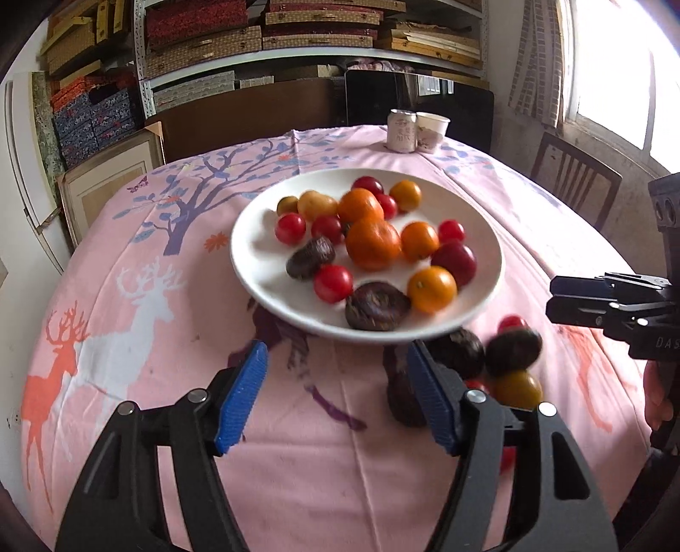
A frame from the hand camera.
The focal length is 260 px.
If the paper cup and the yellow-green fruit at x=289, y=204 were lined up directly in front of the lens without changing how far each is from it, which would stay fully visible, the yellow-green fruit at x=289, y=204 or the paper cup? Answer: the yellow-green fruit
Would pulling the paper cup toward the yellow-green fruit at x=289, y=204 mean dragging it to the left in the image? Answer: yes
In a coordinate system for this image where y increases upward, would the paper cup get a lower y value than the red tomato at x=334, y=282? Answer: no
If the yellow-green fruit at x=289, y=204 were spun around to face directly toward the paper cup, which side of the picture would it be facing, left or right? Answer: right
In pixel coordinates where y counts downward from the top row, which of the paper cup or the red tomato at x=334, y=282 has the smaller y value? Answer: the paper cup
